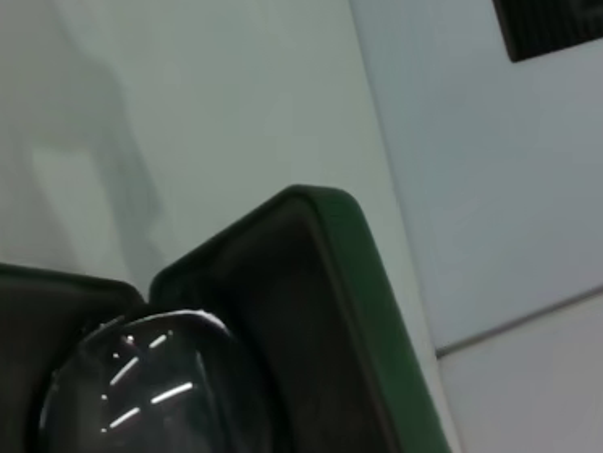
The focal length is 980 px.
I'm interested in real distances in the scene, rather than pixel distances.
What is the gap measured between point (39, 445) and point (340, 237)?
79 millimetres

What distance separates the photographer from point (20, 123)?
0.258 m

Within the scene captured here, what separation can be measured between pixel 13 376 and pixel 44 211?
0.177 feet

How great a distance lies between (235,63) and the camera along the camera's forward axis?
40.1cm

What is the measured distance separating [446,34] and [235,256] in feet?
1.088

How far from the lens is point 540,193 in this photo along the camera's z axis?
470 mm

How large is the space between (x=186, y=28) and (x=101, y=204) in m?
0.121

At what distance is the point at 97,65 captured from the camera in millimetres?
304

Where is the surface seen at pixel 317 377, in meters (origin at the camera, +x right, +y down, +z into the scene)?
(0.003, 0.033, 0.216)

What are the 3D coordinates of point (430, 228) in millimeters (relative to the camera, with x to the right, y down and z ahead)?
(65, 1, 498)

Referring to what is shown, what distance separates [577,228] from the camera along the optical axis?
0.454m

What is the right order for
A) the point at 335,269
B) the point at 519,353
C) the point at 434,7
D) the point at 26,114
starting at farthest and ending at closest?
1. the point at 434,7
2. the point at 519,353
3. the point at 26,114
4. the point at 335,269

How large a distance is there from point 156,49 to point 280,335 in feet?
0.508

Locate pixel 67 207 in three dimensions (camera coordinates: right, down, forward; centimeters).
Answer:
(-6.3, -0.5, 26.2)

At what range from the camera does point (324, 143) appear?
0.454 meters

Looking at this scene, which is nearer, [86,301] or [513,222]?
[86,301]

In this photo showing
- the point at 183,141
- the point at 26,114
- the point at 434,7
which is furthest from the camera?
the point at 434,7

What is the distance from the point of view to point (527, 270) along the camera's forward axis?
1.512 feet

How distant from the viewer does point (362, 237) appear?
8.68 inches

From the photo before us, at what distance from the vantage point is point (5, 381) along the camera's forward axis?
21.0cm

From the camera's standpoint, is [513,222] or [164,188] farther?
[513,222]

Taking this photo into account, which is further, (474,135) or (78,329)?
(474,135)

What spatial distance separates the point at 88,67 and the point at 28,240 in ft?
0.251
